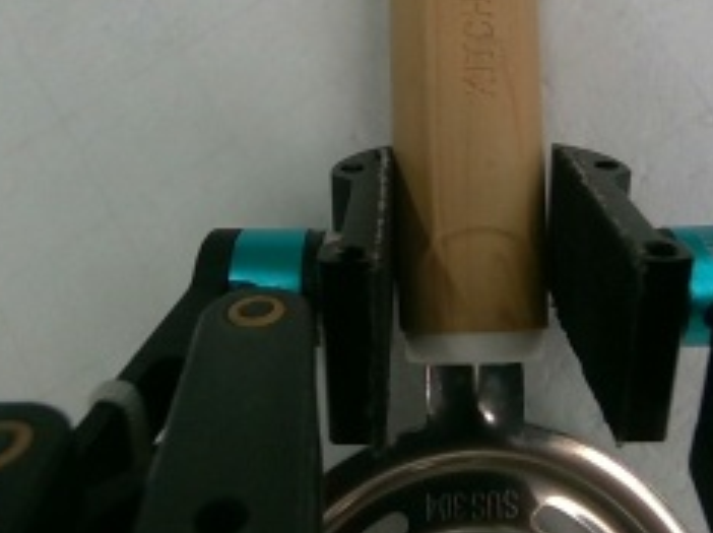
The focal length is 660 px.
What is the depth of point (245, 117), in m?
0.112
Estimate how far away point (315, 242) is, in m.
0.075
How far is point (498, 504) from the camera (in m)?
0.082
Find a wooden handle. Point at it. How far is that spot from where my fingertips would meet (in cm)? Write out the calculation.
Where the fingertips would meet: at (457, 228), depth: about 11.2 cm
Wooden handle: at (467, 44), depth: about 8.9 cm
Ahead = object depth - fingertip depth = 8.9 - 11.2 = -2.3 cm
Right of the fingertips: about 0.0 cm
Down from the fingertips: about -2.7 cm
Total distance = sqrt(ahead^2 + right^2 + down^2) = sqrt((-2.3)^2 + 0.0^2 + (-2.7)^2) = 3.5 cm
